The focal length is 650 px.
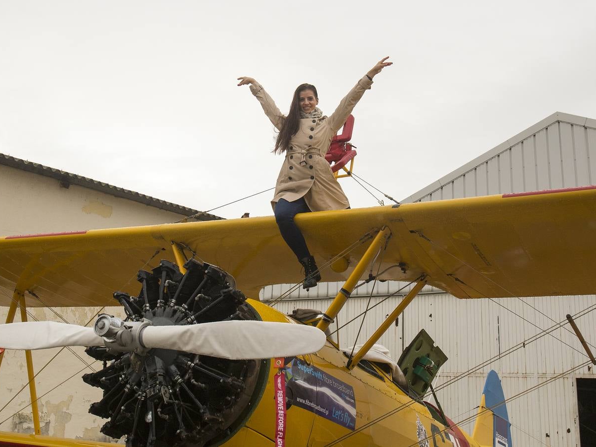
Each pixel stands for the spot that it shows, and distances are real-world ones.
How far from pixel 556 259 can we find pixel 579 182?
6.36 metres

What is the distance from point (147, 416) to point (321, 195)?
2130 millimetres

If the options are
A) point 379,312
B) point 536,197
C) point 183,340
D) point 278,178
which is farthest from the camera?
point 379,312

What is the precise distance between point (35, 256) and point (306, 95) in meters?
2.95

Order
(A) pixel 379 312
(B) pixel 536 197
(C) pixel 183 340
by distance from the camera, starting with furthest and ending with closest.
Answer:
(A) pixel 379 312 → (B) pixel 536 197 → (C) pixel 183 340

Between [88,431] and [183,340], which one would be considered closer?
[183,340]

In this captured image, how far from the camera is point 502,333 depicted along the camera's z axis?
434 inches

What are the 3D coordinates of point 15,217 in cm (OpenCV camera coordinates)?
(-479, -11, 1108)

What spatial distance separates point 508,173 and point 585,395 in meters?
4.20

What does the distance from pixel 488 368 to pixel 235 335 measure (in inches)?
355

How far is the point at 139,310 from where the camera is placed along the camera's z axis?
11.6 ft

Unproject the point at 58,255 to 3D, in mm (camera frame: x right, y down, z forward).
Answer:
(-2166, 288, 5921)

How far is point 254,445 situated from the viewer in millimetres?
3659

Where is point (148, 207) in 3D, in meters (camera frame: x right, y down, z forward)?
(-3.11, -0.34, 13.63)

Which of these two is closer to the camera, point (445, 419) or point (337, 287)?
point (445, 419)

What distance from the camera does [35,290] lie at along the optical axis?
689 centimetres

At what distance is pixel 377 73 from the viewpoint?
4.64 meters

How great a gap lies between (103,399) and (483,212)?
2.59 metres

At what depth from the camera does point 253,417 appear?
3669 millimetres

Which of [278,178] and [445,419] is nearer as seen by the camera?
[278,178]

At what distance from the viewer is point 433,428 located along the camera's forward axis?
596 cm

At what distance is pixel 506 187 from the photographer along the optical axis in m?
11.5

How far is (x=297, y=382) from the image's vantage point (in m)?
3.99
